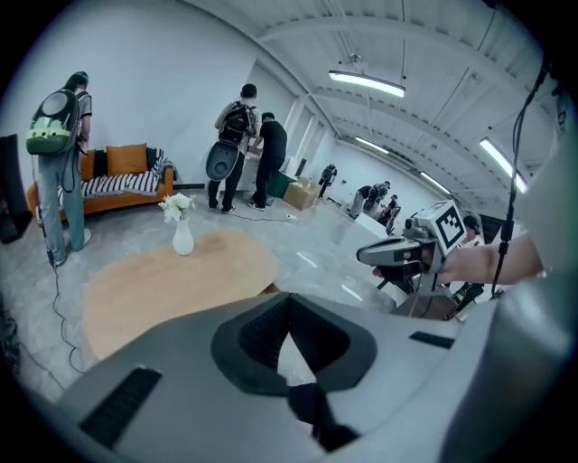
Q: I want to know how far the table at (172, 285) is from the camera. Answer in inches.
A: ~17.7 inches
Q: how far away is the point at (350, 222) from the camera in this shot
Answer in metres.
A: ~4.091 metres
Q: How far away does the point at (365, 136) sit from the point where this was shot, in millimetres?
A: ~3471 millimetres
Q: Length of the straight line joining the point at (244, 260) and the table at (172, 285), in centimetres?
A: ~37.5 centimetres
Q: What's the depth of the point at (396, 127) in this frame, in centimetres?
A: ~229.7 centimetres
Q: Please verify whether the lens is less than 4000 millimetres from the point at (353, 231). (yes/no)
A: Yes
